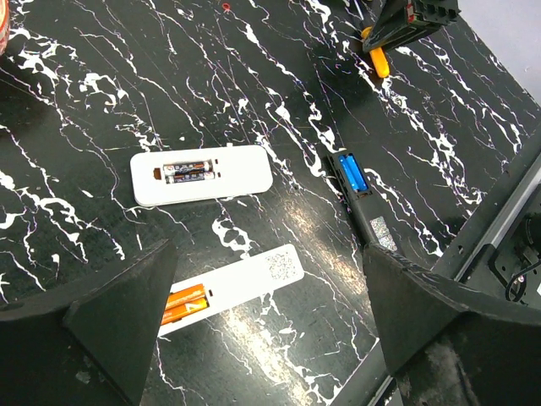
[request] For a robot that picked up the orange batteries near column 187, row 307, which way would it carry it to reach the black remote near column 365, row 204, left or right in the frame?
[reply] right
[request] Where is the black remote near column 365, row 204 vertically in the frame compared to the orange batteries near column 187, row 307, up or down?
[reply] up
[request] If the gripper travels 0.04 m the way it's pointing, do its fingertips stop short of the point level with the orange batteries near column 187, row 307?
[reply] no
[request] Advancing 0.08 m: do the gripper fingertips pass the black remote near column 365, row 204?
[reply] no
